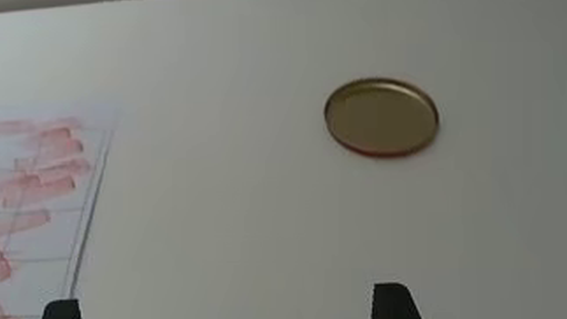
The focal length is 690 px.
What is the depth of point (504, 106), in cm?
40.9
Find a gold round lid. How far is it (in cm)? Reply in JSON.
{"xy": [383, 118], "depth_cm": 40.6}
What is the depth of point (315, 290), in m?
0.329
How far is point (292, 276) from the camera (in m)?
0.336
